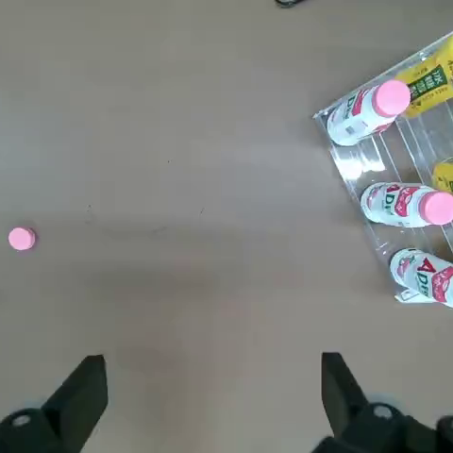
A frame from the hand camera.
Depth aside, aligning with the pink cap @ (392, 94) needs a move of 17.9 cm right and 17.2 cm up.
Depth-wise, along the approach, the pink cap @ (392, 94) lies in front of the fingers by 26.8 cm.
